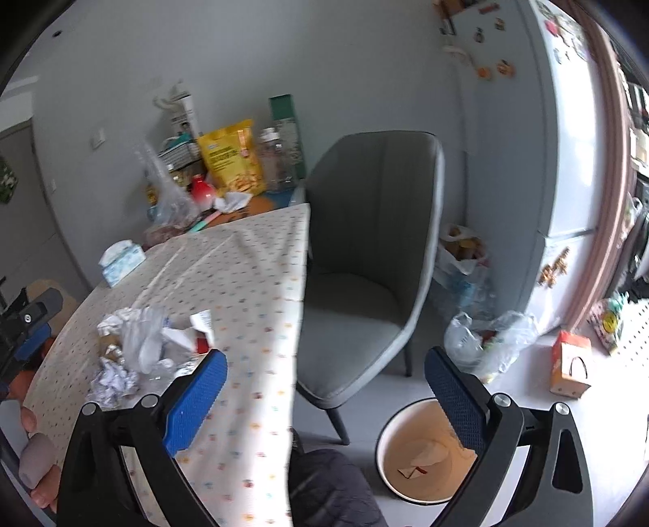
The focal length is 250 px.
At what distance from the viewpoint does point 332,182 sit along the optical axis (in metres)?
0.744

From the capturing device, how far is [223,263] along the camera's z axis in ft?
1.474

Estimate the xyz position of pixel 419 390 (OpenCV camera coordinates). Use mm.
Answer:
(379, 448, 874)

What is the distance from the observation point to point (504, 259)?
82.4 cm

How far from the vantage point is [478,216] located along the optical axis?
952 millimetres

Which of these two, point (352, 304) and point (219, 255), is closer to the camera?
point (219, 255)

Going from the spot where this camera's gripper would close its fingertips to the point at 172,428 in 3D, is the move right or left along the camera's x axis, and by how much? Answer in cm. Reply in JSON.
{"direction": "left", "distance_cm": 4.9}

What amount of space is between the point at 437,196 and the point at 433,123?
25.19 inches

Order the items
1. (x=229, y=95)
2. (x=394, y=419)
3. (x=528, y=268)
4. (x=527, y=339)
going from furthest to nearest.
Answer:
(x=229, y=95)
(x=528, y=268)
(x=527, y=339)
(x=394, y=419)

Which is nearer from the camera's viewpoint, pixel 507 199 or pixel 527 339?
pixel 527 339

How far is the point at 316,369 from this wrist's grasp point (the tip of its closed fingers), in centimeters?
47.4

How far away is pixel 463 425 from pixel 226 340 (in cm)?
27.3

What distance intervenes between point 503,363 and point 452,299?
1.208 feet

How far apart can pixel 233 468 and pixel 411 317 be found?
54.9cm

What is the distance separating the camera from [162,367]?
22.7 cm

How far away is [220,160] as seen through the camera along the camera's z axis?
2.442 ft

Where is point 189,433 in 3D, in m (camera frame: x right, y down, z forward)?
(-0.048, 0.055, 0.066)

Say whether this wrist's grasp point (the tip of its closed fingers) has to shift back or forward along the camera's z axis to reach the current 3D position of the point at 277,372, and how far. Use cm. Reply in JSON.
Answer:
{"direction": "forward", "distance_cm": 11.0}

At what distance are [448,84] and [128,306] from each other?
131.9cm

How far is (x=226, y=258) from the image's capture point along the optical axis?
46.5 cm

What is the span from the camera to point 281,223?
55.1cm

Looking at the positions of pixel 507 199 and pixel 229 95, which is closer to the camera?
pixel 507 199

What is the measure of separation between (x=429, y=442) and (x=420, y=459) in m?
0.060

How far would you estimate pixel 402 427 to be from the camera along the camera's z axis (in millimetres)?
492

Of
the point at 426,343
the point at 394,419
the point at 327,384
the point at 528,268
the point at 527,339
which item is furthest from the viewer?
the point at 426,343

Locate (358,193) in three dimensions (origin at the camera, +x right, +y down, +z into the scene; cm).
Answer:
(10.2, -25.5, 71.8)

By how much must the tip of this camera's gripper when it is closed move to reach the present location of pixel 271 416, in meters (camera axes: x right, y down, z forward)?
(-0.050, 0.092, 0.073)
